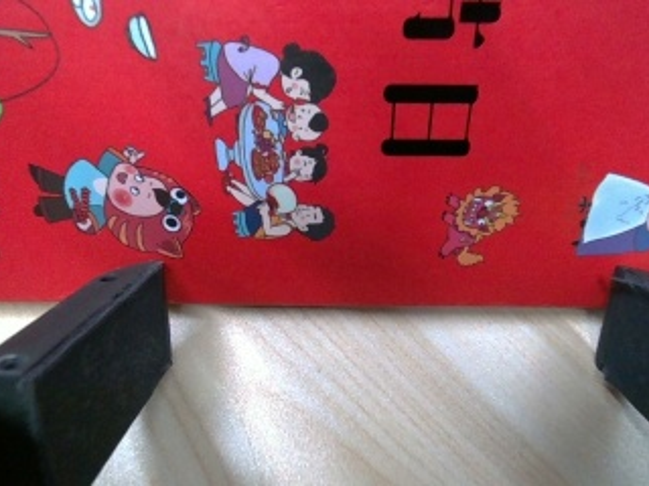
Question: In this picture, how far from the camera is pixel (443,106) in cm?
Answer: approx. 7.0 cm

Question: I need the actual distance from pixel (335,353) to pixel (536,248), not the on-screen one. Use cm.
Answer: approx. 4.7 cm

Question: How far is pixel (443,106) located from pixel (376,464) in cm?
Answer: approx. 7.0 cm

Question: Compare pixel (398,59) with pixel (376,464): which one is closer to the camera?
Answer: pixel (398,59)

